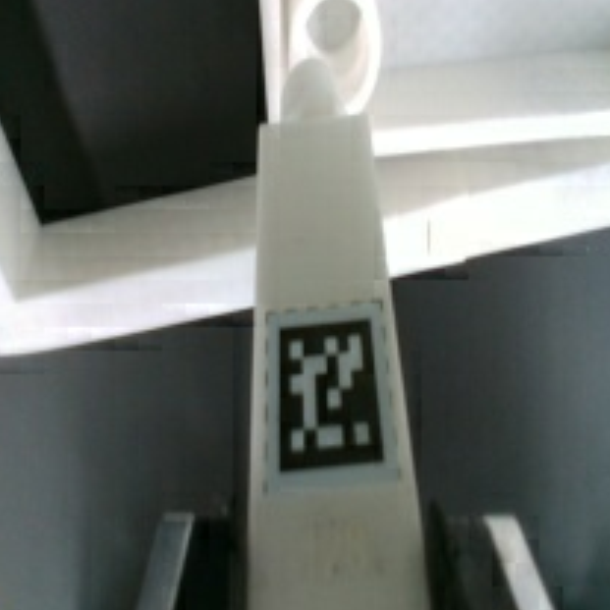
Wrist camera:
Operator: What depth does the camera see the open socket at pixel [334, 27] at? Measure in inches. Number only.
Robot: 7.3
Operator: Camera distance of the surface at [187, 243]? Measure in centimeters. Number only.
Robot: 21.4
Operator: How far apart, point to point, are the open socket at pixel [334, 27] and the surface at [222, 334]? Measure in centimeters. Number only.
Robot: 12.7
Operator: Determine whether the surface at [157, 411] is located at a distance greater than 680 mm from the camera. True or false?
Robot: false
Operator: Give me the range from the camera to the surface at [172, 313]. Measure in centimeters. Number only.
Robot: 21.8
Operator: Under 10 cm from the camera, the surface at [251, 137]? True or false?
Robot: false
